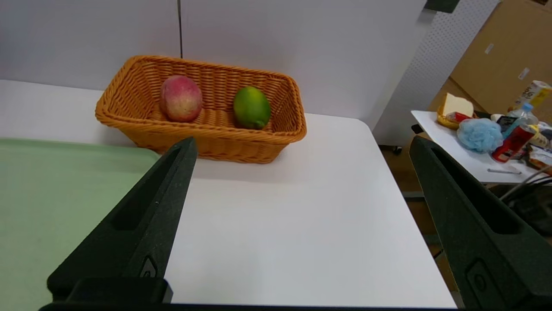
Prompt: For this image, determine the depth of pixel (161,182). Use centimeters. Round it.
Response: 10 centimeters

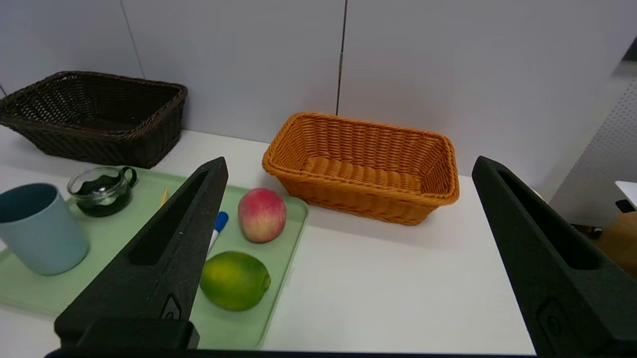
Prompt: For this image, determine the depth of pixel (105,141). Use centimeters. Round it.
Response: 53 centimeters

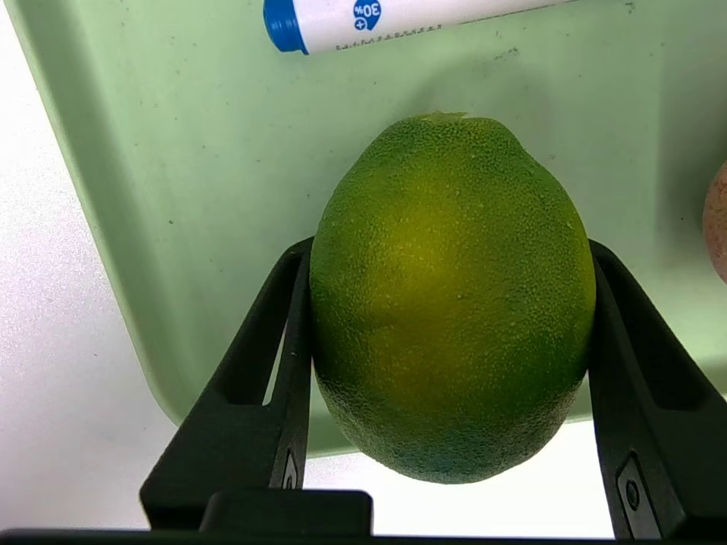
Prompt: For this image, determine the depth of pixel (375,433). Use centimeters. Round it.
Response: 11 centimeters

